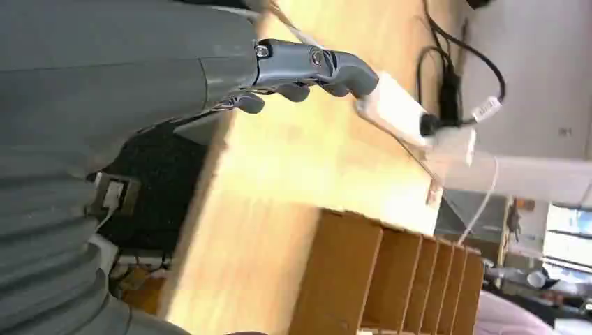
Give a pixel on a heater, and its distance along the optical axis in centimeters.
heater not found
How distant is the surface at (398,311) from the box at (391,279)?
3.0 centimetres
